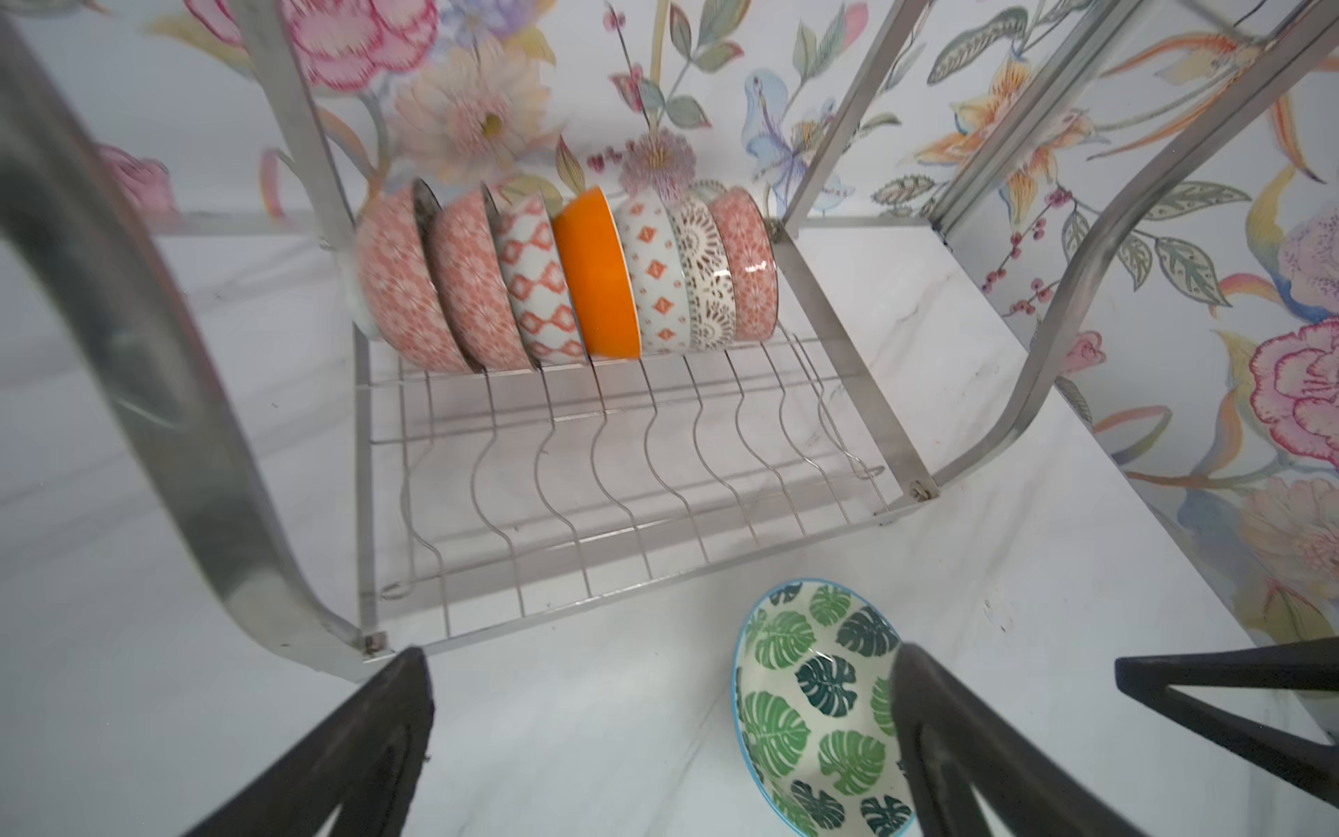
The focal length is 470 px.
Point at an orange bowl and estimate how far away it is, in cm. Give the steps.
Position in the image: (583, 224)
Edge pixels: (568, 286), (627, 269)
Span in the image = √((627 - 568)² + (286 - 269)²) = 61 px
Real span ≈ 3.8 cm
Depth = focal length × real span / span in the image = 470 × 3.8 / 61 = 29.3 cm
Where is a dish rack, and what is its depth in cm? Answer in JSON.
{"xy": [551, 489], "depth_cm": 33.7}
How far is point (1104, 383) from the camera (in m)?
0.566
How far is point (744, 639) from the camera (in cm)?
28.6
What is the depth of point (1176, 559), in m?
0.455
